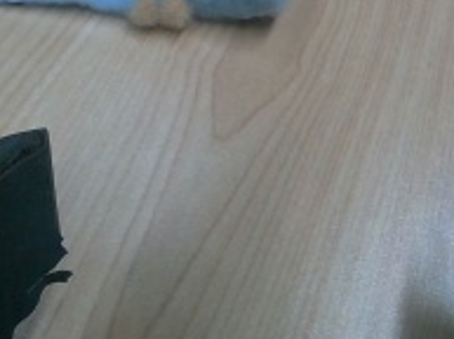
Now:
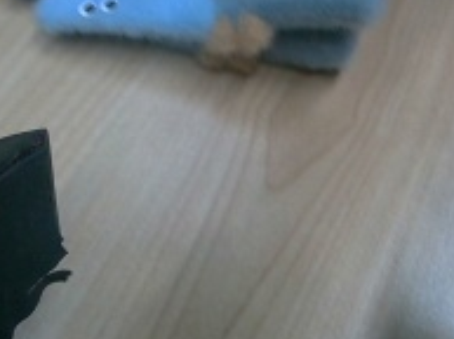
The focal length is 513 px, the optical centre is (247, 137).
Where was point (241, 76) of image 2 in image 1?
[175, 33]
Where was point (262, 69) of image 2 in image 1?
[203, 26]
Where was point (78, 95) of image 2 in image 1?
[13, 62]
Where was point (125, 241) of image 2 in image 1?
[69, 199]
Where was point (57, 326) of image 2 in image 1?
hidden
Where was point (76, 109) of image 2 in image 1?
[11, 75]
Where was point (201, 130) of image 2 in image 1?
[143, 88]
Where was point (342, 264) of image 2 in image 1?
[294, 205]
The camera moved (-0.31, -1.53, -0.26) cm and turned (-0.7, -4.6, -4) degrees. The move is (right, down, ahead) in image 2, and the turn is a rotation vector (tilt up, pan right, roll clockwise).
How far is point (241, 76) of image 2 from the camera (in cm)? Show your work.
Match in image 1: (175, 33)
Lens distortion: small
With the camera's turn undone = (175, 33) rotated by (0.7, 4.6, 4) degrees = (224, 24)
Parallax in y = 24 - 76 = -52 px
Pixels from centre = 24 - 137 = -113 px
Depth = (focal length * move down - pixels from centre * move ahead) / parallax = (513 * (-1.53) - (-113) * (-0.26)) / (-52) = (-784.89 - 29.38) / (-52) = -814.27 / (-52) = 15.7 cm
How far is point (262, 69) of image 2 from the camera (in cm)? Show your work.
Match in image 1: (203, 26)
Lens distortion: small
With the camera's turn undone = (203, 26) rotated by (0.7, 4.6, 4) degrees = (252, 18)
Parallax in y = 18 - 69 = -51 px
Pixels from centre = 18 - 137 = -119 px
Depth = (focal length * move down - pixels from centre * move ahead) / parallax = (513 * (-1.53) - (-119) * (-0.26)) / (-51) = (-784.89 - 30.94) / (-51) = -815.83 / (-51) = 16.0 cm
